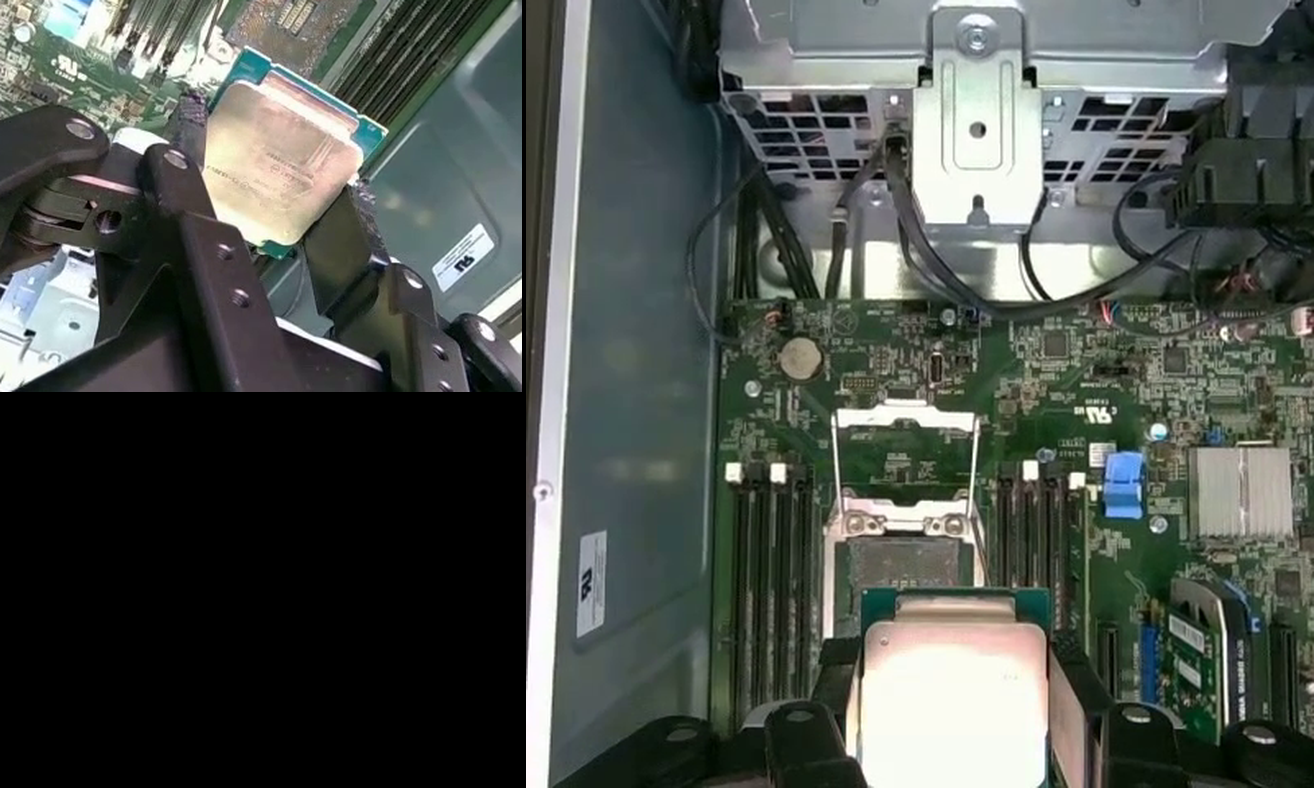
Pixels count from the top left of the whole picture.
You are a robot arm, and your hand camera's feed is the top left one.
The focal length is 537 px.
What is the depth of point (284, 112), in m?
0.138
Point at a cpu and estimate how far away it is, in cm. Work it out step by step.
Location: (287, 148)
Edge pixels: (209, 117), (336, 197)
Span in the image = √((336 - 209)² + (197 - 117)²) = 150 px
Physical span ≈ 4.2 cm
Depth = focal length × physical span / span in the image = 537 × 4.2 / 150 = 15.0 cm
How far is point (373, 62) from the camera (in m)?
0.287
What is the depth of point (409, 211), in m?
0.273
